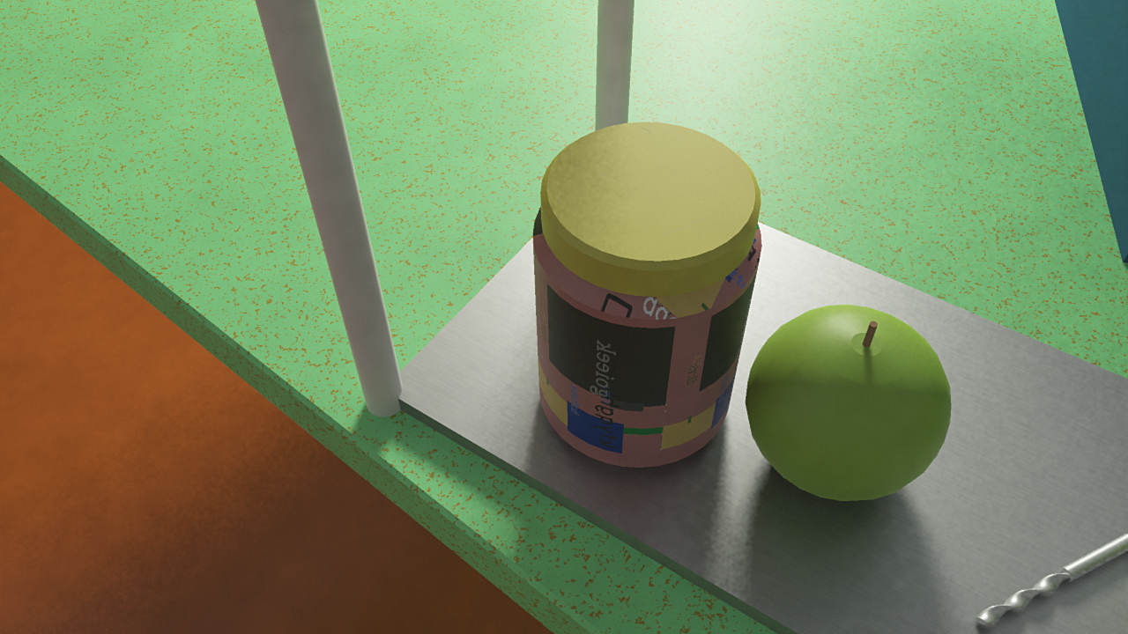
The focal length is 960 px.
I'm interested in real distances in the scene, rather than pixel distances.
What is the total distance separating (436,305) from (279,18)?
188 millimetres

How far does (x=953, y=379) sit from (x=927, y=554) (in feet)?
0.27

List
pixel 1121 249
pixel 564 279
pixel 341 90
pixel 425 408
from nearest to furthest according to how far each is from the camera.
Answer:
pixel 564 279, pixel 425 408, pixel 1121 249, pixel 341 90

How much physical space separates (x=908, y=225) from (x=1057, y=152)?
0.333ft

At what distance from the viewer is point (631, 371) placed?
1.008 ft

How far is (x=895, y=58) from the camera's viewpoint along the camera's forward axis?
1.771 feet

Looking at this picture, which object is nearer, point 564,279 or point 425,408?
point 564,279

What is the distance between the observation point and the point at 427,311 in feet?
1.37

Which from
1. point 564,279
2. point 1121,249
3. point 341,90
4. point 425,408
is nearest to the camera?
point 564,279

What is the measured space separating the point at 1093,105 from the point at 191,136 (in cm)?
46.4

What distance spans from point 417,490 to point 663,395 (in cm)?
10.6

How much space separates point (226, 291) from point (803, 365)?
0.26m

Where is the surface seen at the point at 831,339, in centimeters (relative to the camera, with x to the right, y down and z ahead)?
(8.8, 0.7, 31.6)

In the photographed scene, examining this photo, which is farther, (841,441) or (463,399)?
(463,399)

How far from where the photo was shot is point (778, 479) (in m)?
0.35

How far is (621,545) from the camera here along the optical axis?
345 millimetres

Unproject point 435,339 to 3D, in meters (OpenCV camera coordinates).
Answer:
(-0.053, 0.009, 0.398)

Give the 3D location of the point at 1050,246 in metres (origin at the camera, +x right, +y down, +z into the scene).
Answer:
(0.222, -0.032, 0.442)

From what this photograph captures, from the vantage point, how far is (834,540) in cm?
33.7

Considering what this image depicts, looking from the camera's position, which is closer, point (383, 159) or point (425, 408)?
point (425, 408)

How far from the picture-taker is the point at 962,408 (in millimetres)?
373

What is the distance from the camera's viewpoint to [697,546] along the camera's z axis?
33.6 centimetres

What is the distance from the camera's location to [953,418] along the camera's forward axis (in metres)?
0.37
